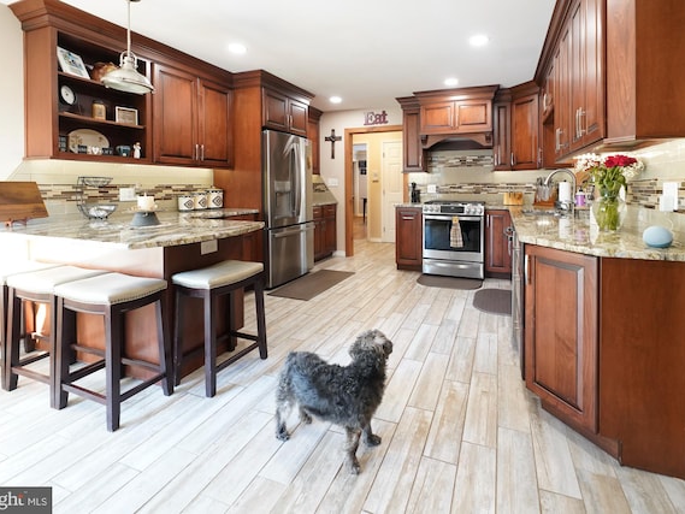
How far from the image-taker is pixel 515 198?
17.1 ft

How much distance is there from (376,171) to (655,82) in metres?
6.92

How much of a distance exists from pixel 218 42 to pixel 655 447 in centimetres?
402

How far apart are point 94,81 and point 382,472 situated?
3.44m

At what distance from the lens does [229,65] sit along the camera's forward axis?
4223mm

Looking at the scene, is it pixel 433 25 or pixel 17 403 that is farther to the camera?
pixel 433 25

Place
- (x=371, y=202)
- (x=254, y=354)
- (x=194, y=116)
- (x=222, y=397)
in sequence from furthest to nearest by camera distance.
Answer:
(x=371, y=202)
(x=194, y=116)
(x=254, y=354)
(x=222, y=397)

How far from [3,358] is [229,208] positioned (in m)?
2.67

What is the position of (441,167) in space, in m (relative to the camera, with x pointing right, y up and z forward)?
(1.45, 1.31, 5.92)

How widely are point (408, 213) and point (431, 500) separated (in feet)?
14.1

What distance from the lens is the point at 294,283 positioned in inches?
194

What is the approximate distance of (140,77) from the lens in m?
2.44

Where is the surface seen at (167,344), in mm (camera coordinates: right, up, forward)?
(-946, -478, 2237)

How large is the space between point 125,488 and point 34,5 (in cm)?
313

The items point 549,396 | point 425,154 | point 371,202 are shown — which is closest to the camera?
point 549,396

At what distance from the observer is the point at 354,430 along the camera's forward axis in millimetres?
1585

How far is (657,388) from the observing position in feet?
4.96

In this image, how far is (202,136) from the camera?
4.20 metres

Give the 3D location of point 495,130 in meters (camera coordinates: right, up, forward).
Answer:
(1.99, 1.64, 5.22)

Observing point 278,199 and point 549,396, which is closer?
point 549,396

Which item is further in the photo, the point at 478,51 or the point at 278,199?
the point at 278,199

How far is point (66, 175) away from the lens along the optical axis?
3307 mm

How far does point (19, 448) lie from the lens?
5.84ft
